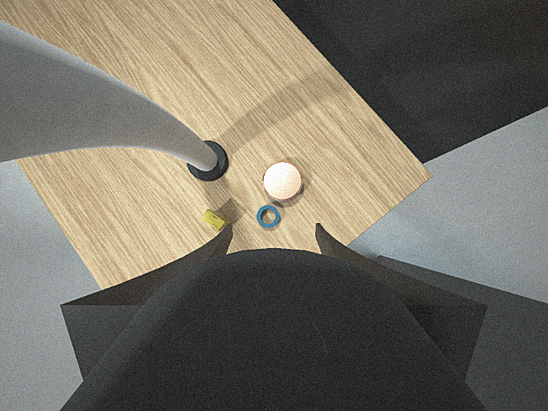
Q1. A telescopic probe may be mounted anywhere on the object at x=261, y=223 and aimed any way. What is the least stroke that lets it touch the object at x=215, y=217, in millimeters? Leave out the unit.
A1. 58

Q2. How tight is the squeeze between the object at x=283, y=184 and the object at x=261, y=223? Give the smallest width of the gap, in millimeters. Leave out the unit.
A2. 12

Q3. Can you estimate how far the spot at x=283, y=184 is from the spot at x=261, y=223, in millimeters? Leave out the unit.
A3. 94

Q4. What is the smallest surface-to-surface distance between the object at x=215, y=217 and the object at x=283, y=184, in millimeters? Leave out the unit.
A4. 99

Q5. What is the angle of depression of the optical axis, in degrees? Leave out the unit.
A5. 84

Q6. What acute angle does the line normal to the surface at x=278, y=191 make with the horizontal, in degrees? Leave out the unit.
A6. 90

